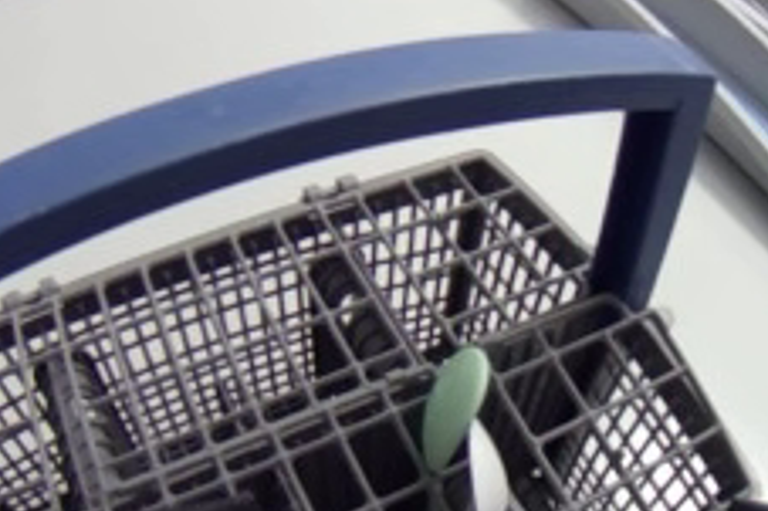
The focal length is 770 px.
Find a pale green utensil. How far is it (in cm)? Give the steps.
Location: (468, 370)
Edges: (432, 472), (474, 347)
Span in the image = sqrt((474 - 432)^2 + (472 - 347)^2) = 132 px
Actual span: about 3.0 cm
Depth = focal length * actual span / span in the image = 770 * 3.0 / 132 = 17.5 cm
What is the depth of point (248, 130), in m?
0.104
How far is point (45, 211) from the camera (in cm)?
9.1
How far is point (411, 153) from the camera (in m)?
0.432
